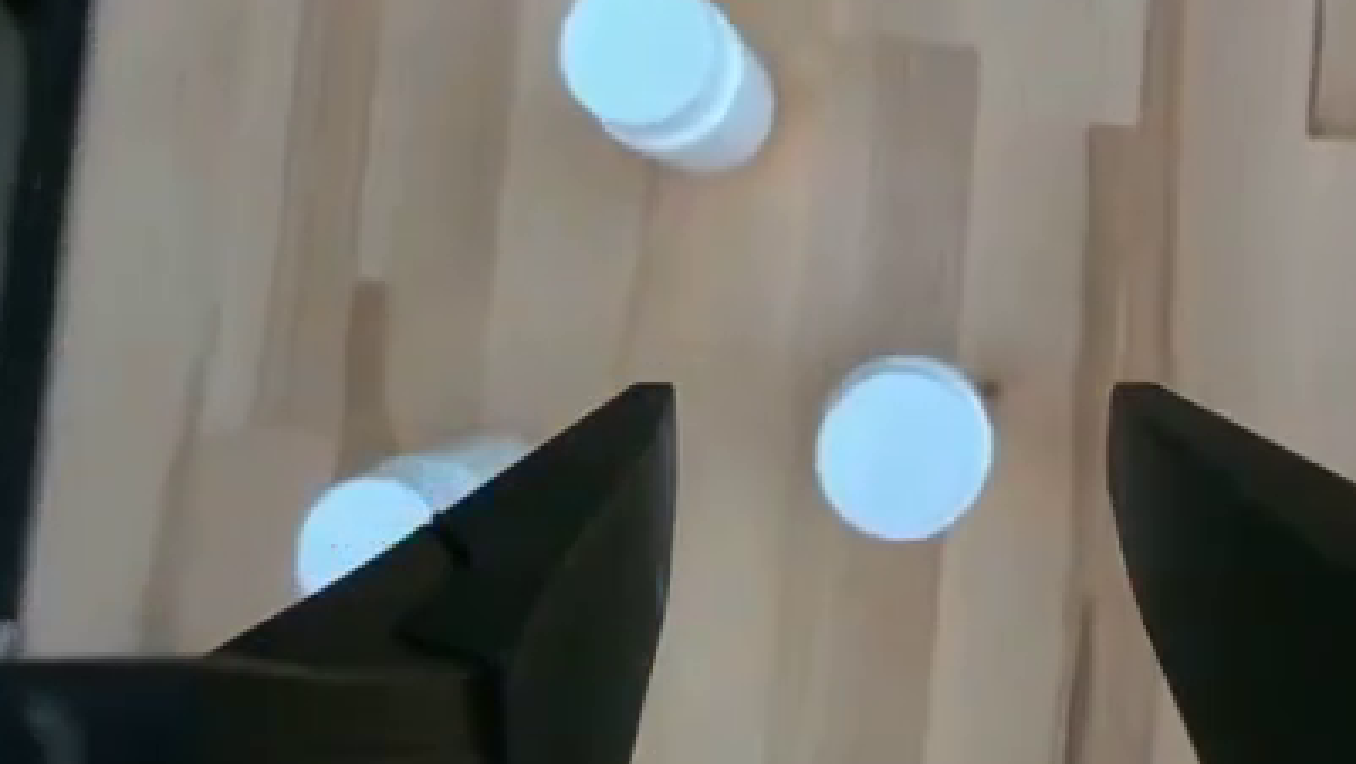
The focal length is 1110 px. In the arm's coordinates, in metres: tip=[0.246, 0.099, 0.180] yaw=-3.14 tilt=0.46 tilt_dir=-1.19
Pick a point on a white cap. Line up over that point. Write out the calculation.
White cap: at (904, 431)
Spot straight below the gripper: (969, 382)
Offset right in the picture ~ -0.014 m
Offset up in the picture ~ -0.010 m
Picture right, in the arm's axes = (cos(yaw), sin(yaw)) = (cos(-3.14), sin(-3.14)) = (-1.000, -0.002)
Picture up, in the arm's axes = (-sin(yaw), cos(yaw)) = (0.002, -1.000)
Move = offset right * picture right + offset up * picture up = -0.014 * (-1.000, -0.002) + (-0.010) * (0.002, -1.000) = (0.014, 0.010) m
Goal = tip + move = (0.246, 0.099) + (0.014, 0.010) = (0.260, 0.109) m
Length of the move = sqrt(0.014**2 + 0.010**2) = 0.017 m
Already lined up (within 0.02 m)? 0.017 < 0.02, so yes
